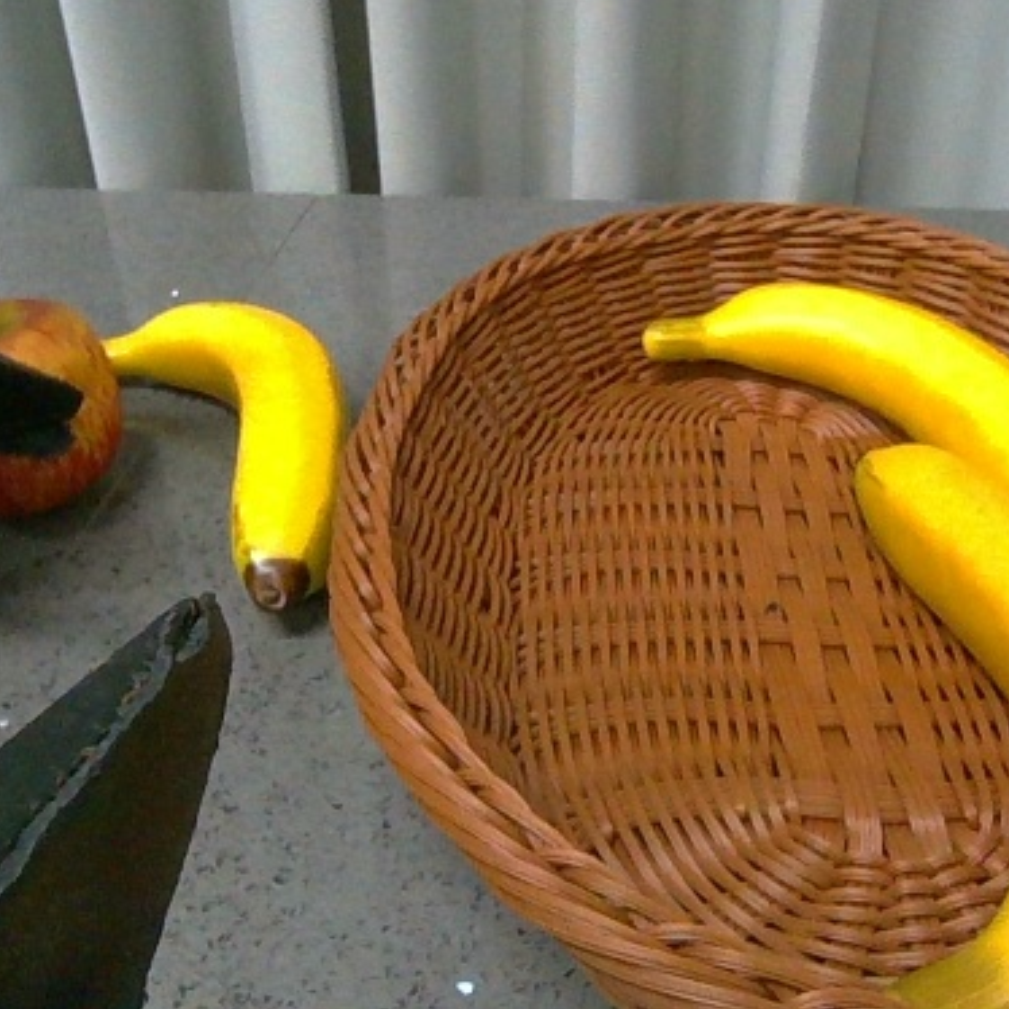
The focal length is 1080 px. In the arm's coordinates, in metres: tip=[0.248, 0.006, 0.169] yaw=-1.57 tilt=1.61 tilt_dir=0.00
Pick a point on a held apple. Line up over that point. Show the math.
Held apple: pixel (25, 484)
Spot straight below the gripper: below the image
Error right in the image ~ -0.174 m
Error up in the image ~ 0.205 m
Image right, in the arm's axes = (cos(yaw), sin(yaw)) = (cos(-1.57), sin(-1.57)) = (0.001, -1.000)
Image up, in the arm's axes = (-sin(yaw), cos(yaw)) = (1.000, 0.001)
Move = error right * image right + error up * image up = -0.174 * (0.001, -1.000) + 0.205 * (1.000, 0.001) = (0.205, 0.174) m
Target = tip + move = (0.248, 0.006) + (0.205, 0.174) = (0.453, 0.180) m
Length of the move = sqrt(0.205**2 + 0.174**2) = 0.269 m
Lined up to begin with (within 0.02 m)? 0.269 >= 0.02, so no
